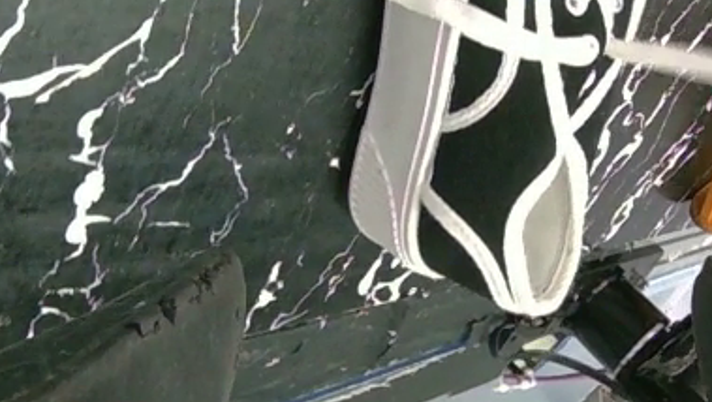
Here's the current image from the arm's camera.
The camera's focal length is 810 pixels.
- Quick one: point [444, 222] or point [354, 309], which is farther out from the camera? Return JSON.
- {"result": "point [354, 309]"}
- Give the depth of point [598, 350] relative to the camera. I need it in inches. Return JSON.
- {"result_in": 24.0}
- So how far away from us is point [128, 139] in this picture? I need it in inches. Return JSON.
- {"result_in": 10.1}
